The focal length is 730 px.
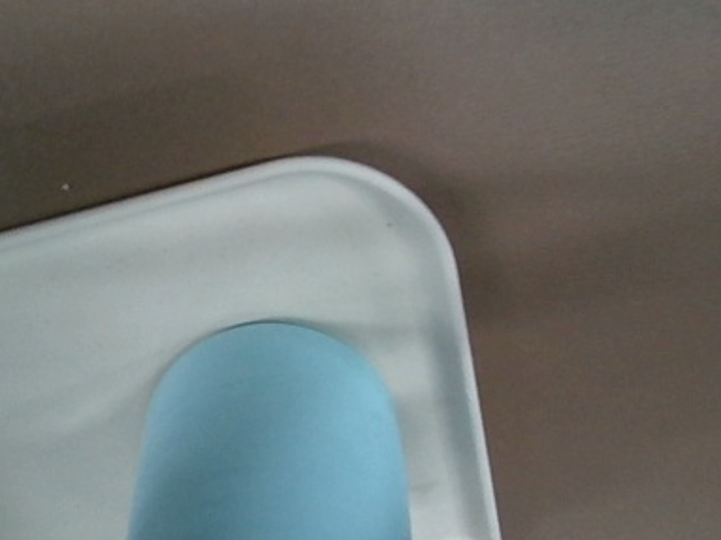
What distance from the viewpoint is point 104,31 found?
0.156 m

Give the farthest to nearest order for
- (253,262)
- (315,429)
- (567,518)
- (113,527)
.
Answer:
(567,518) > (113,527) > (253,262) > (315,429)

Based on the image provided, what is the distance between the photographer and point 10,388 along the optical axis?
0.181 meters

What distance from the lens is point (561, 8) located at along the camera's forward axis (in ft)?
0.549

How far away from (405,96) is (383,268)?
4.1cm

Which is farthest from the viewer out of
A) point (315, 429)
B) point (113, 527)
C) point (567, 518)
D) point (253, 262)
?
point (567, 518)

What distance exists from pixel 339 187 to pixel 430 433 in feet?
0.245

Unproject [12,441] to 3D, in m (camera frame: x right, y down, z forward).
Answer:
(-0.093, 0.046, 0.187)

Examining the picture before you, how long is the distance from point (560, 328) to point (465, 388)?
0.030 metres

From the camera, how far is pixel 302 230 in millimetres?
176

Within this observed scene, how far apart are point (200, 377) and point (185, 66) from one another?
0.231 feet

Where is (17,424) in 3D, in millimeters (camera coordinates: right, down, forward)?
(-91, 41, 185)

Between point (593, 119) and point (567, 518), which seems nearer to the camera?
point (593, 119)

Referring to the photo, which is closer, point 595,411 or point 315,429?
point 315,429

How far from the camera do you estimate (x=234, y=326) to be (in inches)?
7.19

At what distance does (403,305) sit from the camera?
0.186 m

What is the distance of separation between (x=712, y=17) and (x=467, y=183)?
0.065 m

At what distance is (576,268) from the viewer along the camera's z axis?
191mm

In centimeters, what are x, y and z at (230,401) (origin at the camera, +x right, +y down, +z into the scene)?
(-2.9, 2.9, 15.9)

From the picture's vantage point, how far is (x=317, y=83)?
16.6 cm

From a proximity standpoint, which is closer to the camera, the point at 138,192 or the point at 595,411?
the point at 138,192

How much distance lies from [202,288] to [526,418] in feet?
0.320

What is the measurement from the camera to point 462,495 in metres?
0.210
